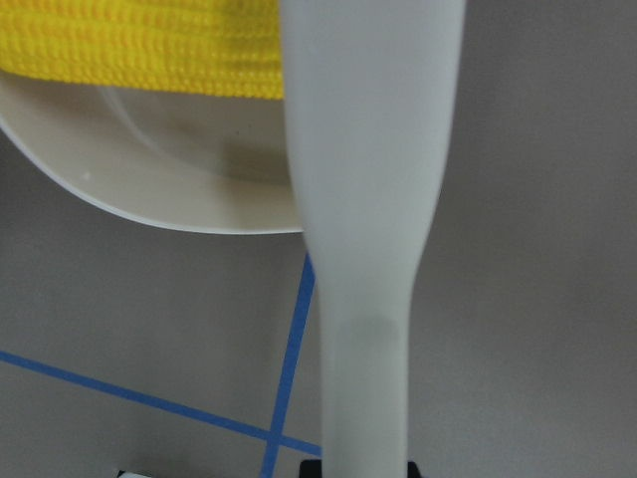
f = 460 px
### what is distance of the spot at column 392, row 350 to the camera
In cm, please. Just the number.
14.1

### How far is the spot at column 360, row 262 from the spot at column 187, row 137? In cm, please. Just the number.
19.3

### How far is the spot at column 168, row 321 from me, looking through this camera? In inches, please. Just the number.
14.4

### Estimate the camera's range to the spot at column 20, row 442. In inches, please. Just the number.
17.2

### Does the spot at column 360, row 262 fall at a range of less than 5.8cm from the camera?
no

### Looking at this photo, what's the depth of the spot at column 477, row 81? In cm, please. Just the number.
27.6

